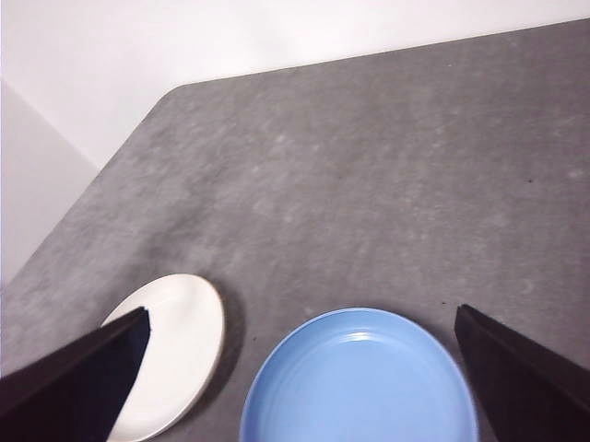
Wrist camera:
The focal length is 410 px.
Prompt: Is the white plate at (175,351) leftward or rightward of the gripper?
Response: left

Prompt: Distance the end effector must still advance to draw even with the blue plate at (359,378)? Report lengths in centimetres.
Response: 20.0

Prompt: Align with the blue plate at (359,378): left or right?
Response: right

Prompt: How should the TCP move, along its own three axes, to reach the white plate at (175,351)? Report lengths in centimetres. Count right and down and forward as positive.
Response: [-14.8, 24.7, 29.4]

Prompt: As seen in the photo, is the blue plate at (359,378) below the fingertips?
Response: yep

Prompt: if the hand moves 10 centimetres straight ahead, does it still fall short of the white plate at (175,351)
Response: yep

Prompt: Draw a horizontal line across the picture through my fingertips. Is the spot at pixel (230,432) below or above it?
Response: below

